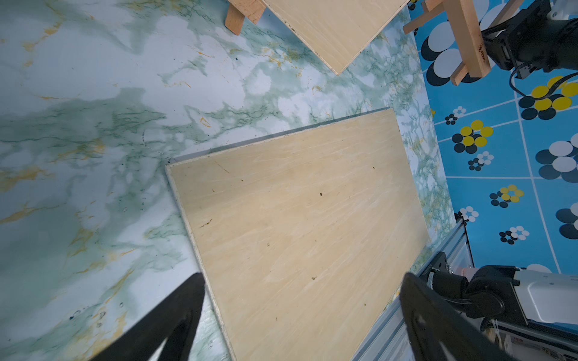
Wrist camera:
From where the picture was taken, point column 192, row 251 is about 18.8 cm away.
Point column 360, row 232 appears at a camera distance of 33.2 cm.
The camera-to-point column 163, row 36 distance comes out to 19.9 cm.
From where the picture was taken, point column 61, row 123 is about 14.8 cm away.
